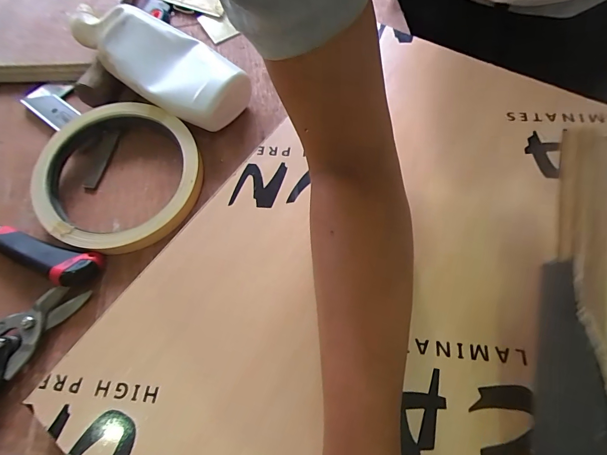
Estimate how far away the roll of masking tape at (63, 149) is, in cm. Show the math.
Edges: (31, 178), (203, 178)
Physical size ~ 19.9 cm
Size in the image = 203 - 31 = 172 px
Focal length ~ 340 px
Distance from the camera = focal length * physical size / size in the image = 340 * 19.9 / 172 = 39.3 cm
